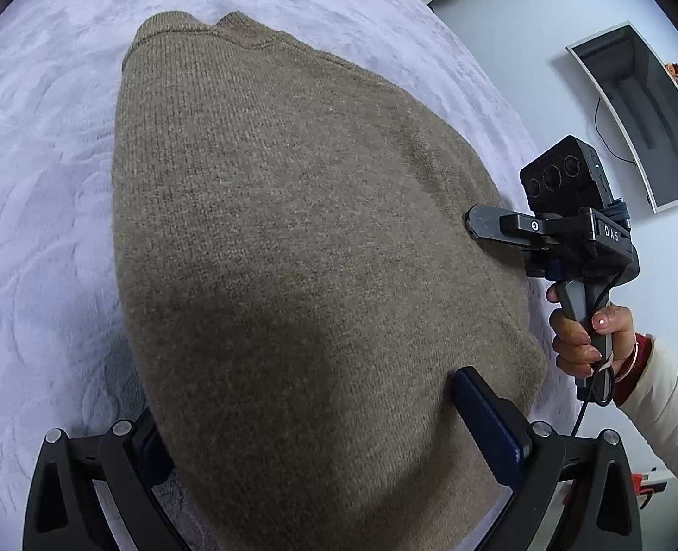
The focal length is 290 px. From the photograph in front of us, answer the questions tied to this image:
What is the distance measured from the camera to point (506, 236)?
0.154 m

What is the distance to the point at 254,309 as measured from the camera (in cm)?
7.8

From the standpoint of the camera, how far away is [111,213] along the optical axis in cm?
8.3

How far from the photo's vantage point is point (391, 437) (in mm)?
92

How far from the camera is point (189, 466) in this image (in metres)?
0.058

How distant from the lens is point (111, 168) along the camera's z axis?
3.30 inches

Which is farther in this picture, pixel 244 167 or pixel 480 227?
pixel 480 227

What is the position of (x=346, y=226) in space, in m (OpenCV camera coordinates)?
(0.003, -0.018, 0.104)

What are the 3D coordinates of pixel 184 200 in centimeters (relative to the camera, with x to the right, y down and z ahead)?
(-4.6, -2.3, 7.5)

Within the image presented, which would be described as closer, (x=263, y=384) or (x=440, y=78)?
(x=263, y=384)

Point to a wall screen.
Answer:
[635,112]

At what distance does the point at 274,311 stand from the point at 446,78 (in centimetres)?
35.7

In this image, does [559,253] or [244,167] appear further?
[559,253]

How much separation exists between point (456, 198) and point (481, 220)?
2.0 centimetres

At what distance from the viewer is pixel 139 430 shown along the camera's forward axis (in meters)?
0.060

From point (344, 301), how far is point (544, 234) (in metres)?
0.140

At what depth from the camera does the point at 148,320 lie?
0.064 meters

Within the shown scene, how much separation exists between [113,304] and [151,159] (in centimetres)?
5.2
